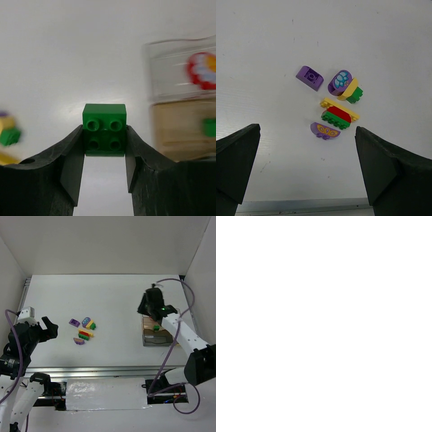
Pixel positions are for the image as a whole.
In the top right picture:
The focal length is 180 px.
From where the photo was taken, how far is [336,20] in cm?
51.5

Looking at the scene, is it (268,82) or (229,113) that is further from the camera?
(268,82)

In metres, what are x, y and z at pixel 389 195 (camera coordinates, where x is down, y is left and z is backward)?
(0.042, -0.031, -0.085)

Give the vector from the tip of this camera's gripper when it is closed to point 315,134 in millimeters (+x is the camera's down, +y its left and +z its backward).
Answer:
(42, 4, -252)

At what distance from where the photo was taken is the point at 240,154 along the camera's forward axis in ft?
0.36

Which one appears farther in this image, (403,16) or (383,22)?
(403,16)

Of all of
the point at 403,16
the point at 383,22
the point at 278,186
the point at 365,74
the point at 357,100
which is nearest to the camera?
the point at 278,186

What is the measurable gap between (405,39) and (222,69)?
0.56 m

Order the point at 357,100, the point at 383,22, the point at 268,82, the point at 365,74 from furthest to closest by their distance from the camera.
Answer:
the point at 383,22, the point at 365,74, the point at 357,100, the point at 268,82

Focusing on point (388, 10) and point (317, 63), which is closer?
point (317, 63)

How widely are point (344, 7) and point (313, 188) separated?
0.51 m

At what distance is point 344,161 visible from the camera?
0.41 m

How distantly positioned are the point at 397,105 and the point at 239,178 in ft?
1.60

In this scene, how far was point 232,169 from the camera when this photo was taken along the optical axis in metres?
0.10

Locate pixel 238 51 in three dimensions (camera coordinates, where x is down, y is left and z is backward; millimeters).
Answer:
(-128, 193, -387)

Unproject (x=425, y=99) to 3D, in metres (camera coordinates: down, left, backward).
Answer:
(-0.026, -0.312, -0.560)

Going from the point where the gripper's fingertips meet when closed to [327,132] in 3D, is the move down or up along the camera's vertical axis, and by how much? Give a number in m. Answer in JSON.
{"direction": "down", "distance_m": 0.035}

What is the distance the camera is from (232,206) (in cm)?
9.9

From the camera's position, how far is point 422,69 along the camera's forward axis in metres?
0.59

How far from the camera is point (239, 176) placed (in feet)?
0.35

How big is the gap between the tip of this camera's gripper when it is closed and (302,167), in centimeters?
25.2

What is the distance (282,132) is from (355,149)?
18.1 centimetres

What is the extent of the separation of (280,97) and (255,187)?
0.19 meters

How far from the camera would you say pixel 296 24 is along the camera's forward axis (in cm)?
46.1

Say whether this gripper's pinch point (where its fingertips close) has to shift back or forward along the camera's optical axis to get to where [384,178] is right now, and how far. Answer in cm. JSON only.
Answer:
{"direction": "back", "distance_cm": 5.9}

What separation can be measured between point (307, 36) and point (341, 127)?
25.3 cm

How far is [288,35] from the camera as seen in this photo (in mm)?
444
